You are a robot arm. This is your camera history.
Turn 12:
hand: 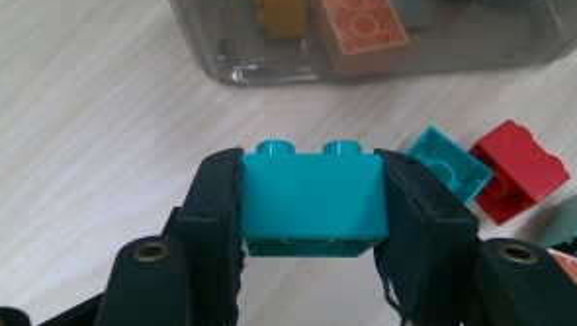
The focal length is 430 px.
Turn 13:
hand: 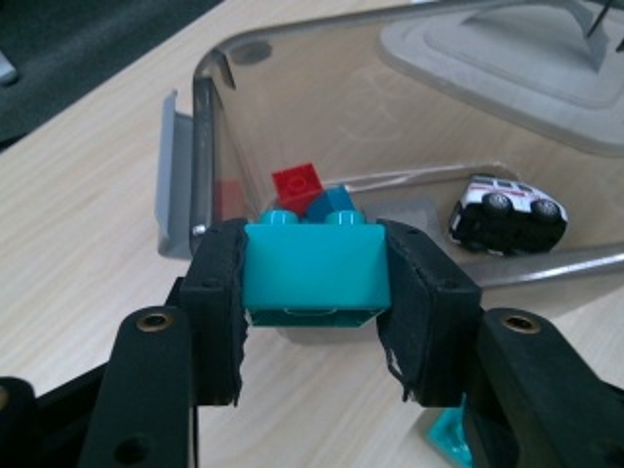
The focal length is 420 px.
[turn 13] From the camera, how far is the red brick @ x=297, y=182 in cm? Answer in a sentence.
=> From the lens, the red brick @ x=297, y=182 is about 31.1 cm away.
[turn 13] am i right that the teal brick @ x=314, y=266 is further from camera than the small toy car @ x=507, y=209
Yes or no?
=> no
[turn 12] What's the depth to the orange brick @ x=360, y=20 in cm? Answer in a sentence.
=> The estimated depth of the orange brick @ x=360, y=20 from the camera is 17.1 cm.
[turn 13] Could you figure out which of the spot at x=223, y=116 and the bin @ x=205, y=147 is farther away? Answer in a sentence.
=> Out of the spot at x=223, y=116 and the bin @ x=205, y=147, the one further from the camera is the spot at x=223, y=116.
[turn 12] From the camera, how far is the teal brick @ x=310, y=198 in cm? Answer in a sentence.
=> The distance from the camera to the teal brick @ x=310, y=198 is 9.9 cm.
